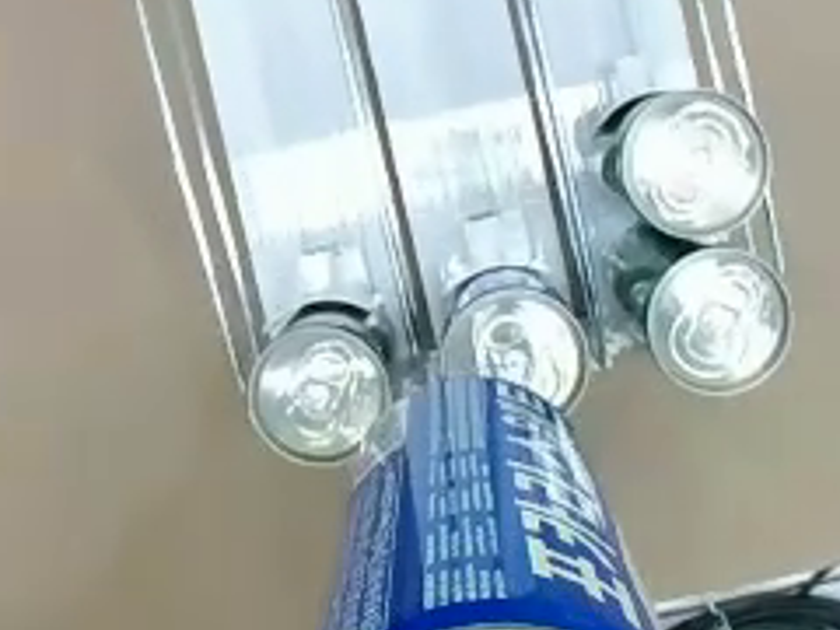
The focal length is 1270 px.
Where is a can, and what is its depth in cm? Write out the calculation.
Pixel: (512, 330)
Opposite edges: (454, 310), (584, 351)
Apparent size = sqrt((584 - 454)^2 + (351 - 310)^2) = 136 px
Physical size ≈ 4.8 cm
Depth = focal length * physical size / apparent size = 1270 * 4.8 / 136 = 44.8 cm
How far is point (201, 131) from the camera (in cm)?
56.6
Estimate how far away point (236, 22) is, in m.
0.550
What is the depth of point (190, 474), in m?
0.601
